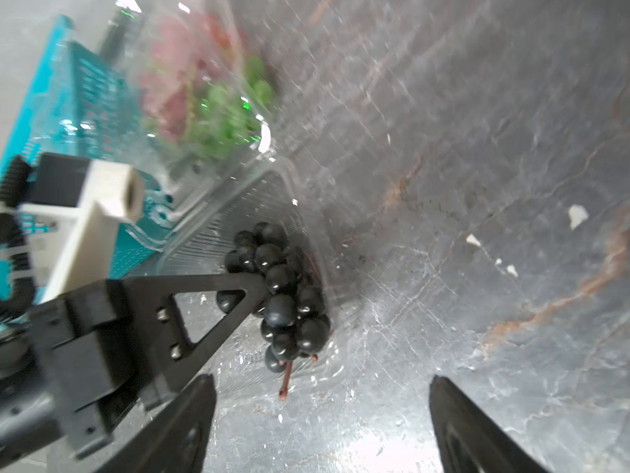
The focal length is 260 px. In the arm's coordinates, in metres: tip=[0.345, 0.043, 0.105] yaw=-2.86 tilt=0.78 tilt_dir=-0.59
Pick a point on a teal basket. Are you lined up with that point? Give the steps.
Teal basket: at (78, 110)
Going straight down, the gripper lands at: (405, 332)
Offset right in the picture ≈ -0.272 m
Offset up in the picture ≈ 0.173 m
Picture right, in the arm's axes = (cos(yaw), sin(yaw)) = (cos(-2.86), sin(-2.86)) = (-0.961, -0.278)
Picture up, in the arm's axes = (-sin(yaw), cos(yaw)) = (0.278, -0.961)
Move = offset right × picture right + offset up × picture up = -0.272 × (-0.961, -0.278) + 0.173 × (0.278, -0.961) = (0.309, -0.091) m
Target = tip + move = (0.345, 0.043) + (0.309, -0.091) = (0.654, -0.048) m
Length of the move = √(0.309² + (-0.091)²) = 0.322 m
Lined up (within 0.02 m)? 0.322 ≥ 0.02, so no
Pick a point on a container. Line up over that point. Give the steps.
Container: at (259, 196)
Going straight down, the gripper lands at: (405, 332)
Offset right in the picture ≈ -0.137 m
Offset up in the picture ≈ 0.103 m
Picture right, in the arm's axes = (cos(yaw), sin(yaw)) = (cos(-2.86), sin(-2.86)) = (-0.961, -0.278)
Picture up, in the arm's axes = (-sin(yaw), cos(yaw)) = (0.278, -0.961)
Move = offset right × picture right + offset up × picture up = -0.137 × (-0.961, -0.278) + 0.103 × (0.278, -0.961) = (0.160, -0.061) m
Target = tip + move = (0.345, 0.043) + (0.160, -0.061) = (0.505, -0.018) m
Length of the move = √(0.160² + (-0.061)²) = 0.171 m
Lined up to begin with (within 0.02 m)? 0.171 ≥ 0.02, so no
